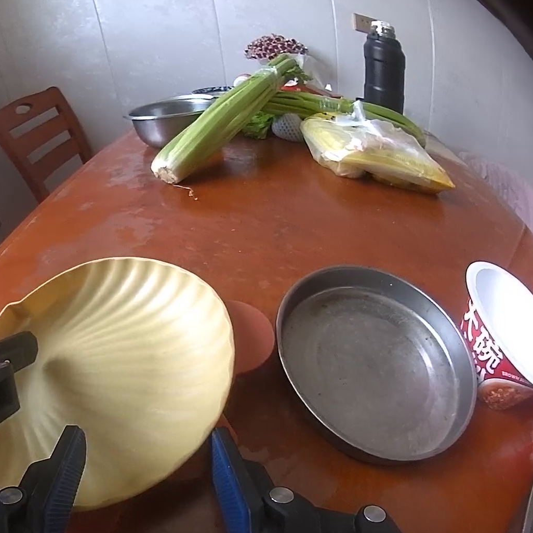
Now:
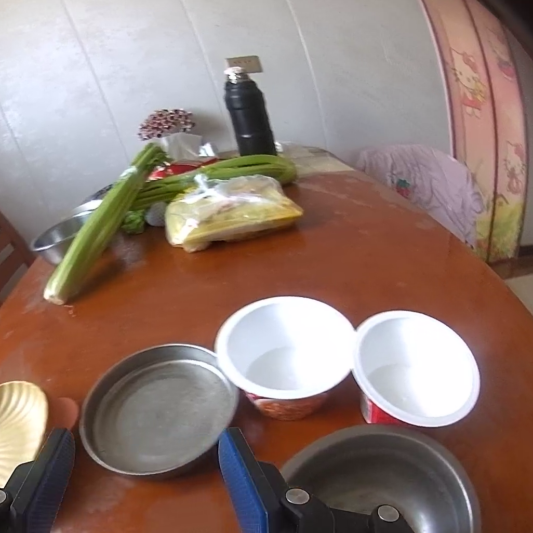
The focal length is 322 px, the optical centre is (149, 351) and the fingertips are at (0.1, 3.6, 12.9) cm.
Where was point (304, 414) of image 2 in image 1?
[507, 407]
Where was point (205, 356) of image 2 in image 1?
[420, 300]
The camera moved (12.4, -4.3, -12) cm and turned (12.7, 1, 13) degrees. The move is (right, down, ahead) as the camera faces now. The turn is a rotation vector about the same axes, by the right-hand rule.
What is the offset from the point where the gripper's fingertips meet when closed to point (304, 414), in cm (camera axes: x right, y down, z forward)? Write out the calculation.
In image 1: (507, 407)
Lens distortion: too large to triangulate
Depth ≈ 22.4 cm
Right of the camera ≈ 12.0 cm
Down from the camera ≈ 4.9 cm
Offset = (right, down, depth) − fingertips = (12.0, 4.9, 22.4) − (0.1, 3.6, 12.9) = (11.9, 1.3, 9.5) cm
Between the fingers? no
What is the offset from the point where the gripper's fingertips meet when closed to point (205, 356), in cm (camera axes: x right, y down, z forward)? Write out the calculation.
In image 1: (420, 300)
Lens distortion: too large to triangulate
Depth ≈ 29.1 cm
Right of the camera = (x − centre x) × depth / focal length = (205 − 149) × 29.1 / 322 = 5.1 cm
Down from the camera = (y − centre y) × depth / focal length = (356 − 351) × 29.1 / 322 = 0.5 cm
Offset = (right, down, depth) − fingertips = (5.1, 0.5, 29.1) − (0.1, 3.6, 12.9) = (5.0, -3.1, 16.2) cm
Between the fingers? no
